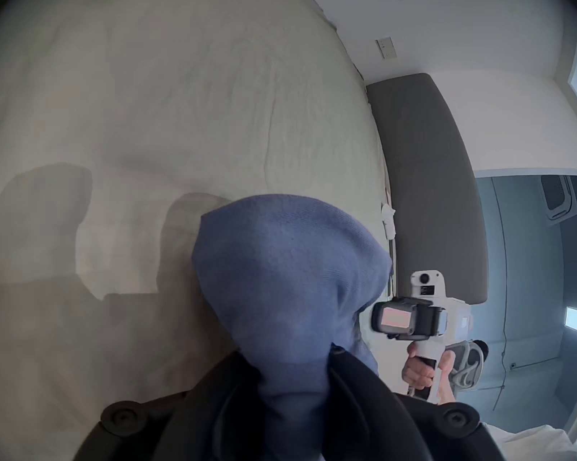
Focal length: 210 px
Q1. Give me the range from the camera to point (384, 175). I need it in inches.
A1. 34.6 inches

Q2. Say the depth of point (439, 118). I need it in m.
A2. 0.861 metres

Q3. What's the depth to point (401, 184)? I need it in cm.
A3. 98.1 centimetres

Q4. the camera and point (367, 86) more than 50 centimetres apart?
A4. yes

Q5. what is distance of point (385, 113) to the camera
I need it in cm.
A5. 105.8 centimetres

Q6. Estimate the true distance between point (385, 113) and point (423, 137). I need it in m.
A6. 0.292 metres

